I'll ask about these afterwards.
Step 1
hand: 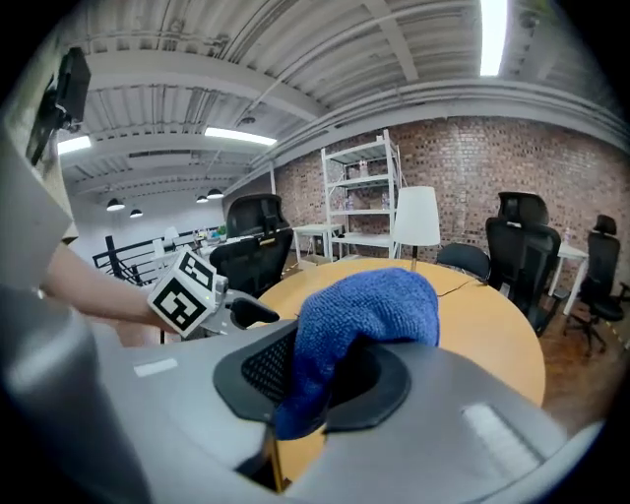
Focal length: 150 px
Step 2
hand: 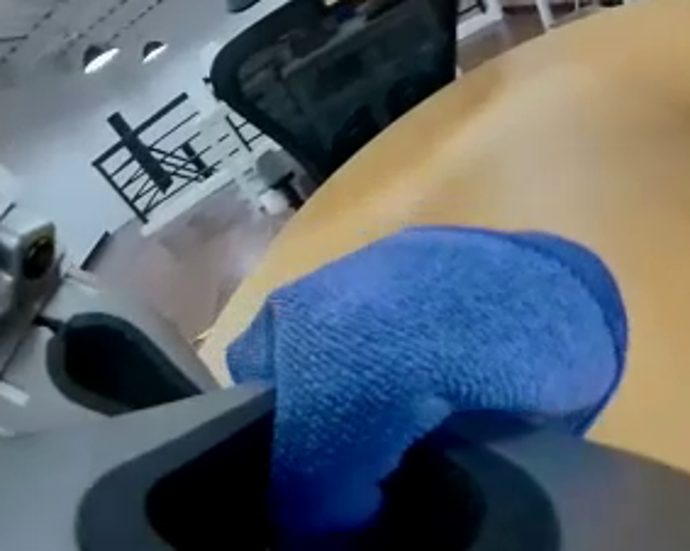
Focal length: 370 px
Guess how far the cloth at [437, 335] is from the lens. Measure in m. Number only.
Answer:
0.090
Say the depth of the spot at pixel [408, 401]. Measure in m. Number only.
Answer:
0.088
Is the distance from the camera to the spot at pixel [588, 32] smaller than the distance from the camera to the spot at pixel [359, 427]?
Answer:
No.
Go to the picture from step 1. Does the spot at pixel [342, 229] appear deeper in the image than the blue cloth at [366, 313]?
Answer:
Yes.
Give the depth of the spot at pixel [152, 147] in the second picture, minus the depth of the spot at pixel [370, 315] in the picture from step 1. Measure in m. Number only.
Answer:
3.410
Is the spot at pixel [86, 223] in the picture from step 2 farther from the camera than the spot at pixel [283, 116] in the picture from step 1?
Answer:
Yes.
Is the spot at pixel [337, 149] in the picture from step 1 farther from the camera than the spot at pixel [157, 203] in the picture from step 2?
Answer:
No.
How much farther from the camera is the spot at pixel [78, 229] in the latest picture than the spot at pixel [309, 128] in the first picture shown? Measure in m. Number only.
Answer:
1.769
